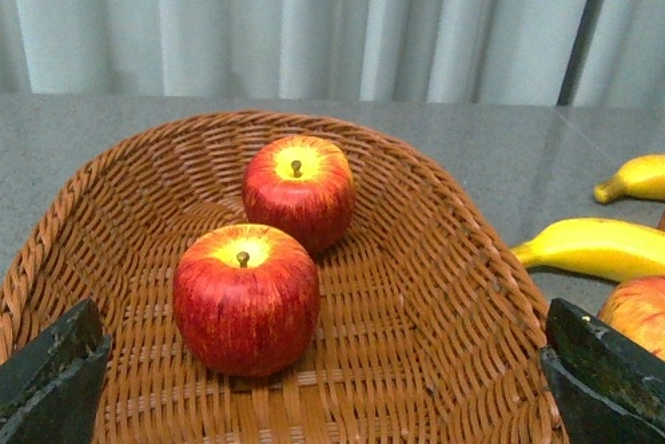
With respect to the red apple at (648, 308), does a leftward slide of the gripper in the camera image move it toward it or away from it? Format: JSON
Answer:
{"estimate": "away from it"}
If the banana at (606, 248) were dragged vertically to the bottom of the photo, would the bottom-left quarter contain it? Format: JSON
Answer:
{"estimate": "no"}
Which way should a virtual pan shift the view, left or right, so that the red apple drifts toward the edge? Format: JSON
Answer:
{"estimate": "left"}
